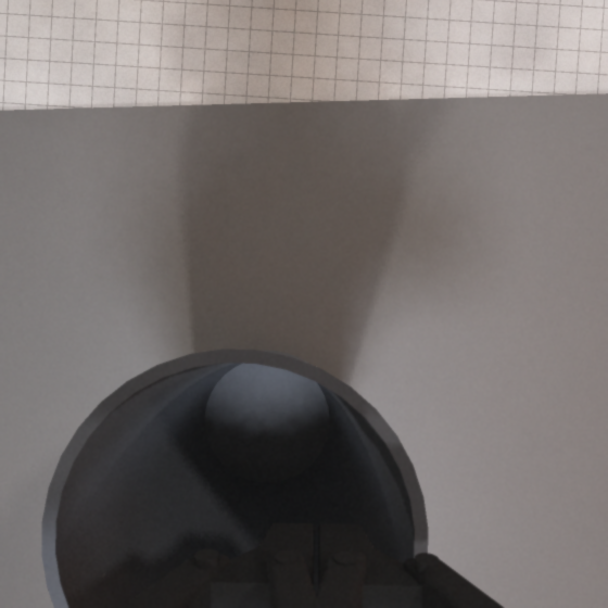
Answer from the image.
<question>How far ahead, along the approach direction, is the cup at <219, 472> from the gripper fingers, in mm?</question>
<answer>approx. 91 millimeters</answer>
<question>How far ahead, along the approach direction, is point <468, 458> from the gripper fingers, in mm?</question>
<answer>approx. 106 millimeters</answer>
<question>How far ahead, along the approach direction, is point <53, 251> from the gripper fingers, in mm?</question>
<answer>approx. 100 millimeters</answer>
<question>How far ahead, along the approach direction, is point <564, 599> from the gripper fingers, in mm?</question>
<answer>approx. 108 millimeters</answer>
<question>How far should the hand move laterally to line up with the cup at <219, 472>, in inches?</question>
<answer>1.6 inches to the left</answer>
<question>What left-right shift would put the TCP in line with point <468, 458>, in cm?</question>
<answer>6.5 centimeters to the right</answer>
